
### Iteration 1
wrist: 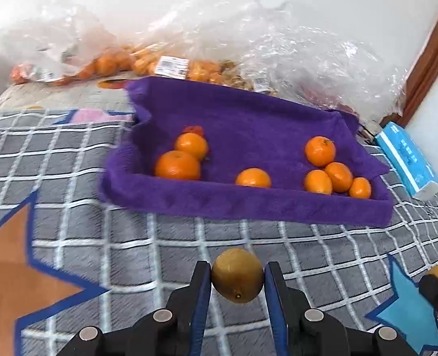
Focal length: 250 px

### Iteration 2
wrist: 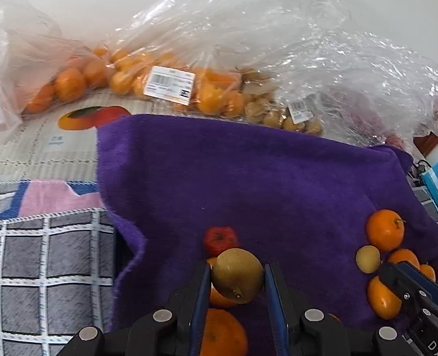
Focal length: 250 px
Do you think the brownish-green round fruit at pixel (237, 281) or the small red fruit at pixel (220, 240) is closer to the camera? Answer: The brownish-green round fruit.
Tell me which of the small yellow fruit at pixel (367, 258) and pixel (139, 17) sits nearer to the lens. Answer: The small yellow fruit at pixel (367, 258).
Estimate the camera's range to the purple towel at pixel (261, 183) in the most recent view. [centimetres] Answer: Approx. 22.6 centimetres.
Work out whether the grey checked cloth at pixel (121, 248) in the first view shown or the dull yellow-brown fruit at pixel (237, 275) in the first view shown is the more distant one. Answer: The grey checked cloth.
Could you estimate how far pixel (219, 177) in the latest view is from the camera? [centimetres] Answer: Approx. 21.6 centimetres.
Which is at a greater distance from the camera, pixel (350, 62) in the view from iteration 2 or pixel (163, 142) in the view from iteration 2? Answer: Pixel (350, 62) in the view from iteration 2.
